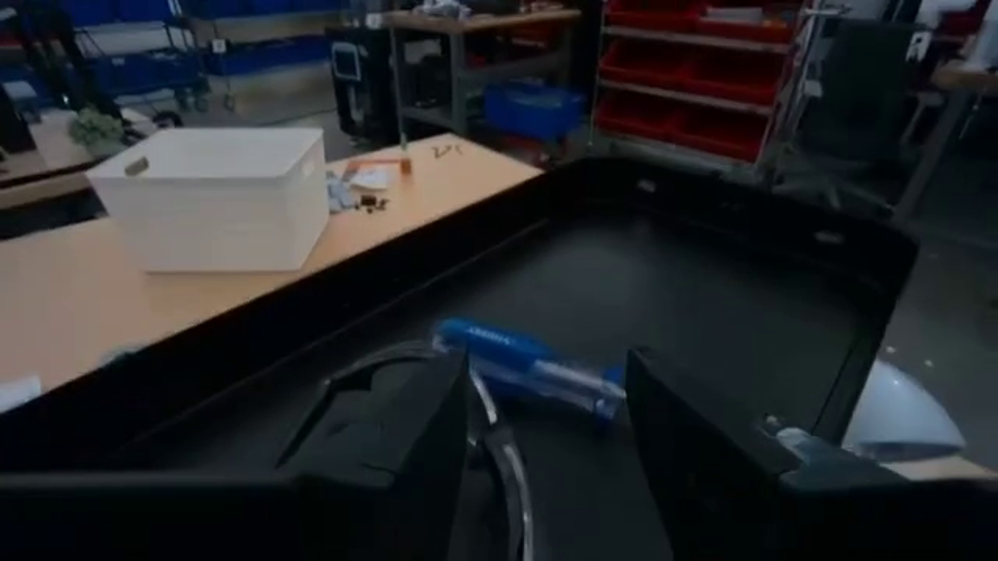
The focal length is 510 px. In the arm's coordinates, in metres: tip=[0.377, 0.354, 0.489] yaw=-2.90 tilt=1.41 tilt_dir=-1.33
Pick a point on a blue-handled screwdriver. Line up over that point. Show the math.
Blue-handled screwdriver: pixel (523, 363)
Going straight down, the gripper lands: below the image
Error right in the image ~ -0.001 m
Error up in the image ~ 0.090 m
Image right, in the arm's axes = (cos(yaw), sin(yaw)) = (cos(-2.90), sin(-2.90)) = (-0.971, -0.239)
Image up, in the arm's axes = (-sin(yaw), cos(yaw)) = (0.239, -0.971)
Move = error right * image right + error up * image up = -0.001 * (-0.971, -0.239) + 0.090 * (0.239, -0.971) = (0.022, -0.087) m
New position = tip + move = (0.377, 0.354) + (0.022, -0.087) = (0.399, 0.267) m
Distance to move = sqrt(0.022**2 + (-0.087)**2) = 0.090 m
Lined up before the move (within 0.02 m)? 0.090 >= 0.02, so no
